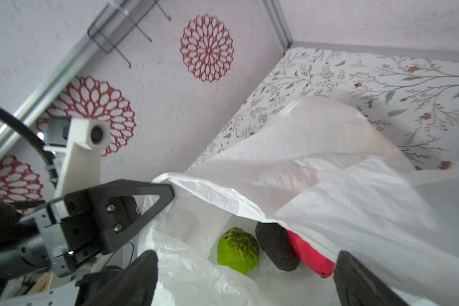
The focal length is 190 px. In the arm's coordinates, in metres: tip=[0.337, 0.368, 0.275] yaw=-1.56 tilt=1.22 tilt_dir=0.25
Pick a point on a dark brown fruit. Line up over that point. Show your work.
Dark brown fruit: pixel (278, 246)
Spot straight below the gripper: (343, 296)
Offset right in the image ≈ -0.068 m
Offset up in the image ≈ 0.060 m
Image right, in the arm's axes = (cos(yaw), sin(yaw)) = (cos(-1.56), sin(-1.56)) = (0.011, -1.000)
Image up, in the arm's axes = (-sin(yaw), cos(yaw)) = (1.000, 0.011)
Move = offset right · image right + offset up · image up = -0.068 · (0.011, -1.000) + 0.060 · (1.000, 0.011) = (0.059, 0.069) m
New position = tip + move = (0.337, 0.368) + (0.059, 0.069) = (0.396, 0.437) m
Length of the move = √(0.059² + 0.069²) = 0.091 m
Already lined up (within 0.02 m)? 0.091 ≥ 0.02, so no
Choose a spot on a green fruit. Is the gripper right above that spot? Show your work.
Green fruit: pixel (238, 250)
Spot straight below the gripper: (343, 296)
Offset right in the image ≈ -0.138 m
Offset up in the image ≈ 0.062 m
Image right, in the arm's axes = (cos(yaw), sin(yaw)) = (cos(-1.56), sin(-1.56)) = (0.011, -1.000)
Image up, in the arm's axes = (-sin(yaw), cos(yaw)) = (1.000, 0.011)
Move = offset right · image right + offset up · image up = -0.138 · (0.011, -1.000) + 0.062 · (1.000, 0.011) = (0.060, 0.139) m
New position = tip + move = (0.337, 0.368) + (0.060, 0.139) = (0.397, 0.507) m
Length of the move = √(0.060² + 0.139²) = 0.151 m
Lined up (within 0.02 m)? 0.151 ≥ 0.02, so no
